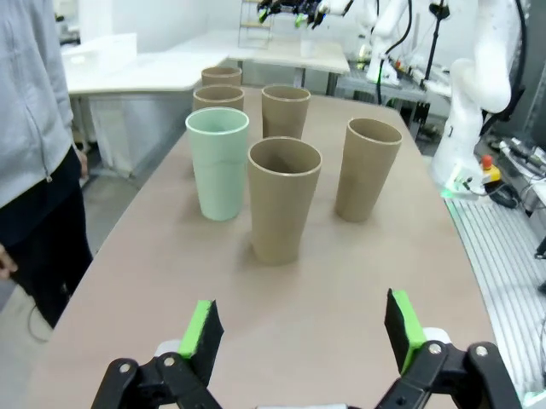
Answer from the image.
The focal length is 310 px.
As seen in the photo, which lies farther from the camera: the surface at (86, 298) or the surface at (194, 205)?
[a] the surface at (86, 298)
[b] the surface at (194, 205)
[b] the surface at (194, 205)
As seen in the photo, which lies farther from the camera: the green cup at (219, 163) or the surface at (401, 102)?
[a] the green cup at (219, 163)
[b] the surface at (401, 102)
[b] the surface at (401, 102)
As seen in the photo, which lies farther from the camera: the surface at (87, 133) or the surface at (199, 147)?
[a] the surface at (87, 133)
[b] the surface at (199, 147)
[a] the surface at (87, 133)
